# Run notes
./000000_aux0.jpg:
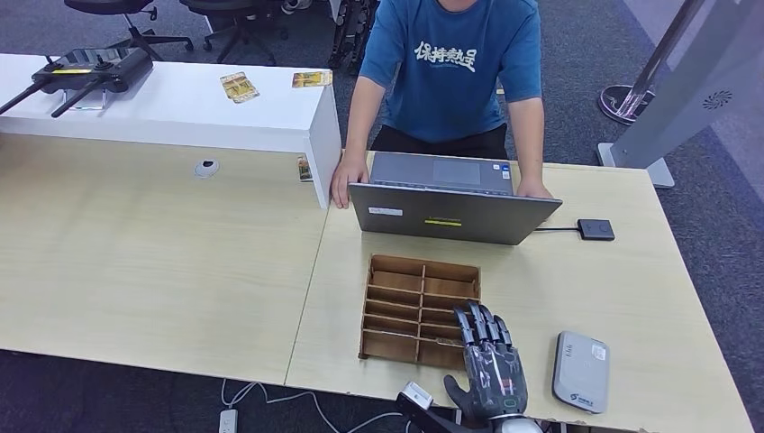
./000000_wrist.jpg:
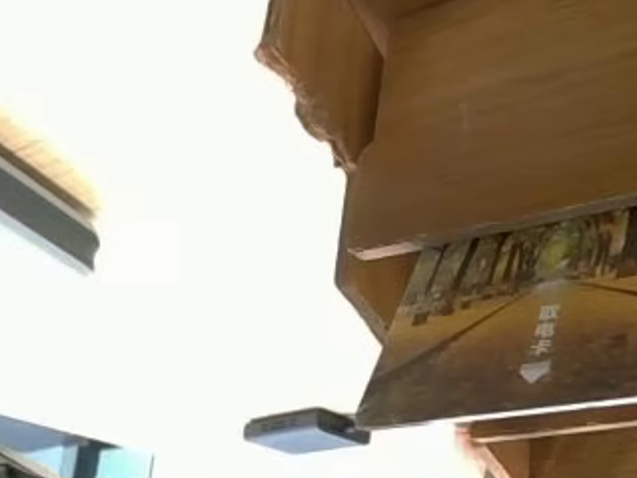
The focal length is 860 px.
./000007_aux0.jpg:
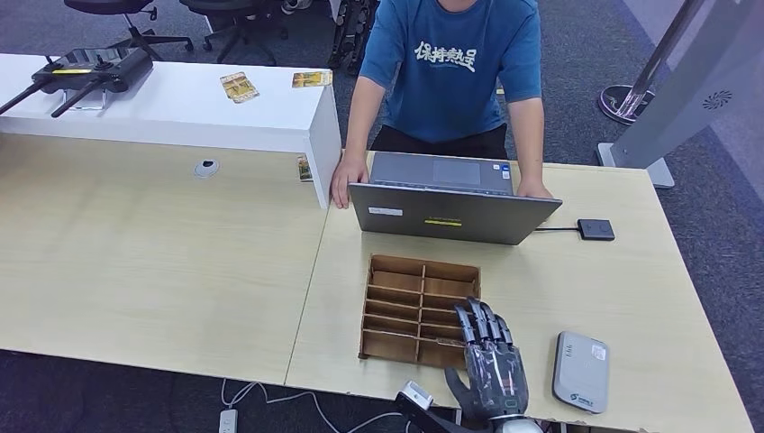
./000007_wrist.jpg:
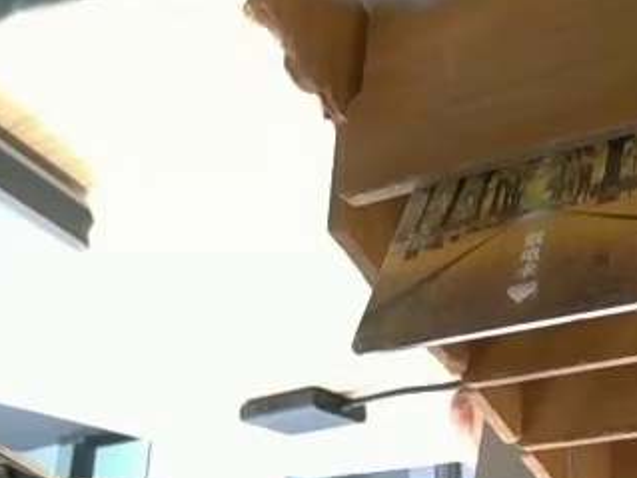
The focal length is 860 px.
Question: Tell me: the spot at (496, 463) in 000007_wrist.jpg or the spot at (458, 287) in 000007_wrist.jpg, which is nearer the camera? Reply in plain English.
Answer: The spot at (458, 287) in 000007_wrist.jpg sits closer.

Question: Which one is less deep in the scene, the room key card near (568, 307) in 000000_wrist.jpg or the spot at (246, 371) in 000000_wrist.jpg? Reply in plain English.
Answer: The room key card near (568, 307) in 000000_wrist.jpg is nearer the lens.

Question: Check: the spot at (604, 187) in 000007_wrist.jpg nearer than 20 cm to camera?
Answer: yes

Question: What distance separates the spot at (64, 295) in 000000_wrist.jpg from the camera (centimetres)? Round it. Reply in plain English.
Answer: The spot at (64, 295) in 000000_wrist.jpg sits about 42 cm away.

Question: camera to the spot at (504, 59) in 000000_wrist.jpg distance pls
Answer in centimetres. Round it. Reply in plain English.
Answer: 16 cm or so.

